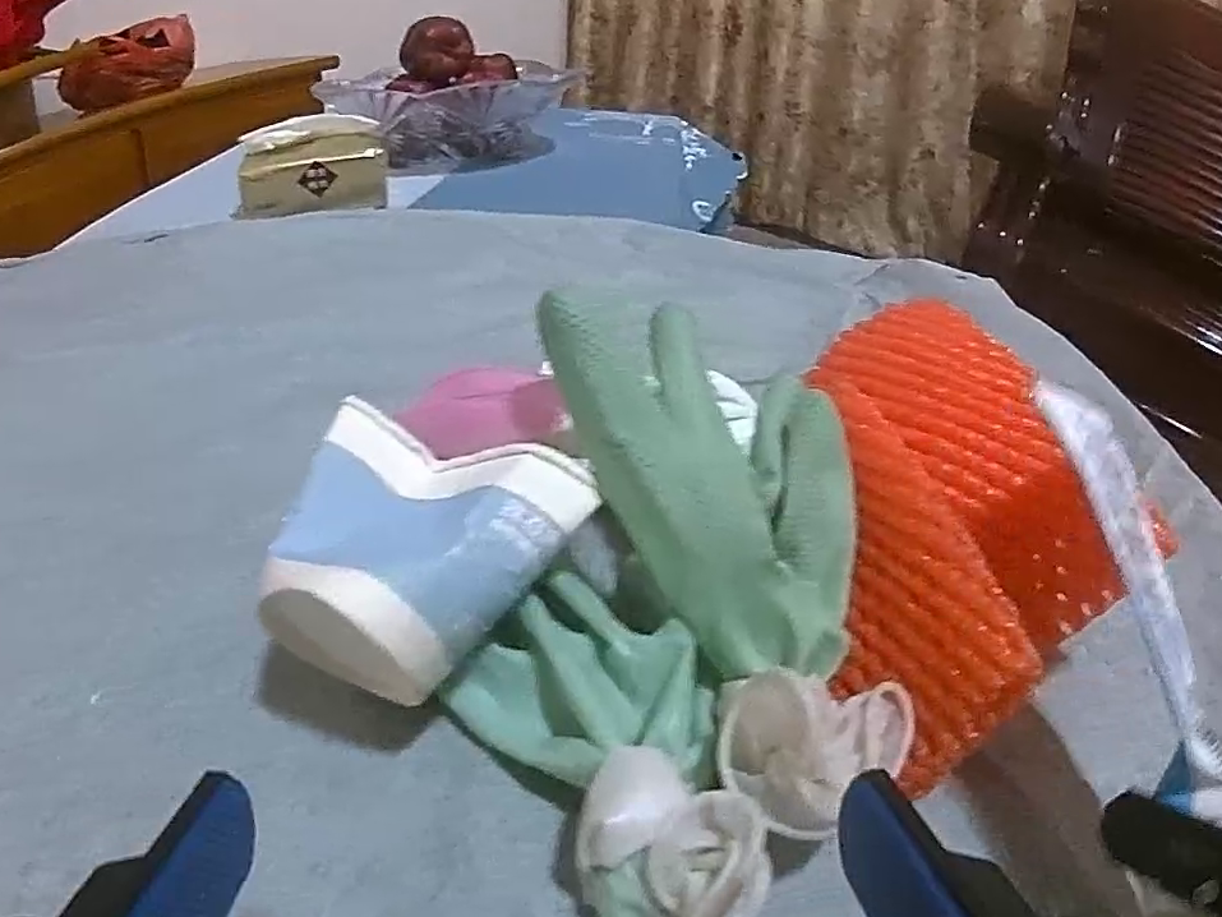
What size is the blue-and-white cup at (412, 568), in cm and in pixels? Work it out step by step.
Actual size ≈ 6.6 cm
Edge pixels: (354, 685), (465, 463)
Size in the image = sqrt((465 - 354)^2 + (685 - 463)^2) = 248 px
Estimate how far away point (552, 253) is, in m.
0.464
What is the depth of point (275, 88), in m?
1.165
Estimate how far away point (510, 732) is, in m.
0.204
